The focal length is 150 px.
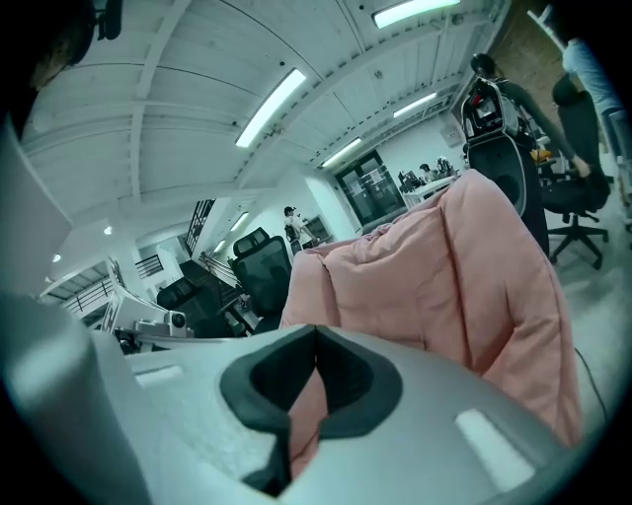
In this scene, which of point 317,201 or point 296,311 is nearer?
point 296,311

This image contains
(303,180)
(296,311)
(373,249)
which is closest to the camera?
(373,249)

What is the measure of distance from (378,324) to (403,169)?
4762 mm

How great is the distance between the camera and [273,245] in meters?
1.200

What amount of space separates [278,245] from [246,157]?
7.279ft

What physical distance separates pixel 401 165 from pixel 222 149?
4.377 m

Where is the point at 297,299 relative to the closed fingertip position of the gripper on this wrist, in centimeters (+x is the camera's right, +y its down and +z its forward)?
(-6.1, 10.0, 34.7)

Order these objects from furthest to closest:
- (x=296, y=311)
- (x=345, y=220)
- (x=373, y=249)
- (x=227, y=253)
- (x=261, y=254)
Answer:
(x=227, y=253)
(x=345, y=220)
(x=261, y=254)
(x=296, y=311)
(x=373, y=249)

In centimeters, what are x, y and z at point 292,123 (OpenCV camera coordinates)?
(-40.5, -192.4, 184.3)

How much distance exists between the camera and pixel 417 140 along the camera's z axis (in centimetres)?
315.5

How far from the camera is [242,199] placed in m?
3.368

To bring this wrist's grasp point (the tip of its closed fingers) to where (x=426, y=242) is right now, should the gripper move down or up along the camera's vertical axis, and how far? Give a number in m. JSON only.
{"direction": "up", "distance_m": 0.072}

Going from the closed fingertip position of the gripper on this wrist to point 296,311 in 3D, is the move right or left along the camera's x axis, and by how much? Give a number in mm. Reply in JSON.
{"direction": "left", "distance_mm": 63}

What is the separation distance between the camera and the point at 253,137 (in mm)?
1508

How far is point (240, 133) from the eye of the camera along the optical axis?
137.0 cm

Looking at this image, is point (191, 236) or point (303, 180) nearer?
point (303, 180)

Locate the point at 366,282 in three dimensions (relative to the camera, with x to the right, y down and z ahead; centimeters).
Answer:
(12.4, 8.4, 37.8)

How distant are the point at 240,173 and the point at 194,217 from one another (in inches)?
111.36

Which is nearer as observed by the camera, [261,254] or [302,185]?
[261,254]

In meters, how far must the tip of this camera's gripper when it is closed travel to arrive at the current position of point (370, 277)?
0.298

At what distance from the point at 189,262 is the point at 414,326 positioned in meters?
6.745

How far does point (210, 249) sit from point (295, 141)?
4286 millimetres

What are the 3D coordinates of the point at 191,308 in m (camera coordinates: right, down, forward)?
(-0.965, 0.434, 0.877)

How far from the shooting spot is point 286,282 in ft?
3.819

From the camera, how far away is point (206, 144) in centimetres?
151.5

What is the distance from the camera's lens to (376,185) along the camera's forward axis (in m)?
4.316

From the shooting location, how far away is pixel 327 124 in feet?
8.114
